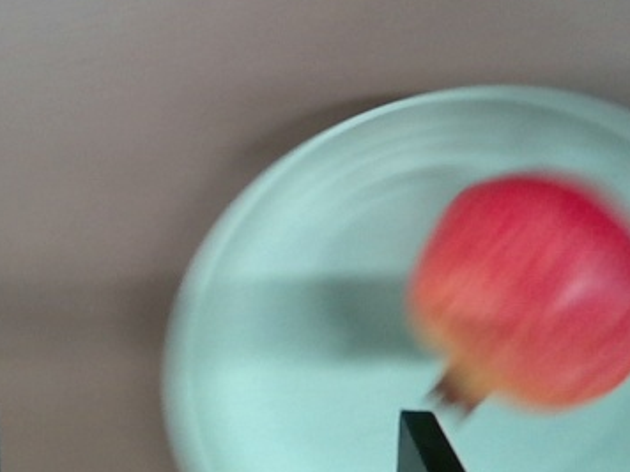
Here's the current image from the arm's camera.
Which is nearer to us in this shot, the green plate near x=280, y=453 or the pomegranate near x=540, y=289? the pomegranate
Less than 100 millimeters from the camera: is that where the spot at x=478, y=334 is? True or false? false
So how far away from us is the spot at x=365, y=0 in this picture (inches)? roughly 10.1 inches
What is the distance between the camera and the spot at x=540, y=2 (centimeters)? roughly 25.9 centimeters
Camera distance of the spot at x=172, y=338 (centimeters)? roughly 29.2 centimeters
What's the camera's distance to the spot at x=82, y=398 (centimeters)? roughly 29.8 centimeters
